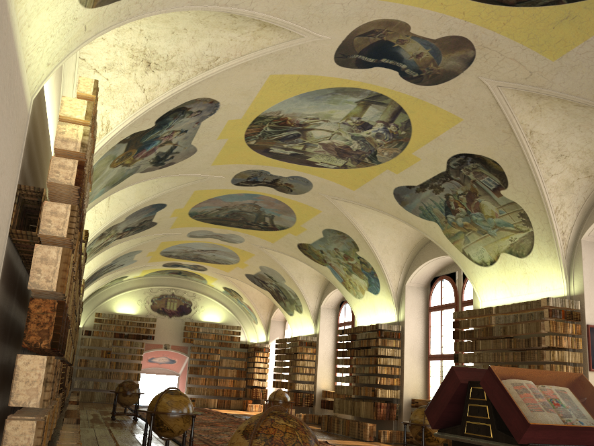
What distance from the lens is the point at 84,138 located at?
643 centimetres

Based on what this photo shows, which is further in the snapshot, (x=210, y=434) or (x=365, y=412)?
(x=365, y=412)

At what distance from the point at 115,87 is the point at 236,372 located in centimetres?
2734

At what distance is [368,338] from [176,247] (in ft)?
35.1

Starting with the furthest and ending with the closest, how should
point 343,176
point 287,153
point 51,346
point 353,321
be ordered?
point 353,321 > point 343,176 > point 287,153 > point 51,346

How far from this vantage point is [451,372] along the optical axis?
692 cm

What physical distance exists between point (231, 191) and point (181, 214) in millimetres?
3127

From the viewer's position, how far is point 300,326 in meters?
29.6

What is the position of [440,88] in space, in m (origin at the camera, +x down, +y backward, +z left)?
(-2.62, -11.69, -2.79)

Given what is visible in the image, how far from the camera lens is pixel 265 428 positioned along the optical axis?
5.26 m

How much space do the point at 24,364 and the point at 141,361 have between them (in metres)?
31.1

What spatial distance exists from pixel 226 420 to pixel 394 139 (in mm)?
15370

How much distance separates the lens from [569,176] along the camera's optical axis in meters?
12.9

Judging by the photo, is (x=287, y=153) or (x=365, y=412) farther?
(x=365, y=412)

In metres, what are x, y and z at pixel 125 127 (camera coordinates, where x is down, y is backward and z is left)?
(-1.67, -10.43, 3.00)

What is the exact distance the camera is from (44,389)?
18.9ft

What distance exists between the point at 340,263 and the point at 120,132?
13.4 metres

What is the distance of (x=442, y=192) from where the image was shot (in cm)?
1528

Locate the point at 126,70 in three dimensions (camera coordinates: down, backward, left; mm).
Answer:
(-2514, -9859, 2809)

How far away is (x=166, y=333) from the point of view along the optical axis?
3495 centimetres

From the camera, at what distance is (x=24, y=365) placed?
18.8 feet

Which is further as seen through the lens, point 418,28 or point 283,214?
point 283,214

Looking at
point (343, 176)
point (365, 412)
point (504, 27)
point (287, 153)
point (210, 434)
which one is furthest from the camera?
point (365, 412)
